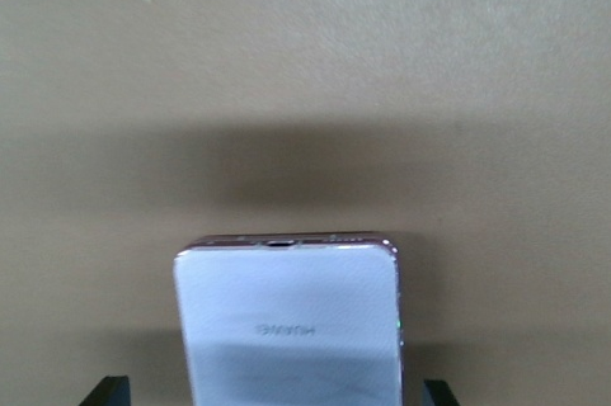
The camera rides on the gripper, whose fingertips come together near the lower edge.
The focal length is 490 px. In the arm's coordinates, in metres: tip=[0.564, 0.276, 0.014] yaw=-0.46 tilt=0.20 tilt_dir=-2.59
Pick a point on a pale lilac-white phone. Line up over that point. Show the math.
Pale lilac-white phone: at (288, 352)
Where the gripper would land: (280, 377)
Offset right in the picture ~ 0.003 m
Offset up in the picture ~ 0.009 m
Picture right, in the arm's axes = (cos(yaw), sin(yaw)) = (cos(-0.46), sin(-0.46)) = (0.896, -0.444)
Picture up, in the arm's axes = (-sin(yaw), cos(yaw)) = (0.444, 0.896)
Move = offset right * picture right + offset up * picture up = 0.003 * (0.896, -0.444) + 0.009 * (0.444, 0.896) = (0.007, 0.007) m
New position = tip + move = (0.564, 0.276) + (0.007, 0.007) = (0.571, 0.283) m
Length of the move = sqrt(0.007**2 + 0.007**2) = 0.010 m
Lined up before the move (within 0.02 m)? 0.010 < 0.02, so yes
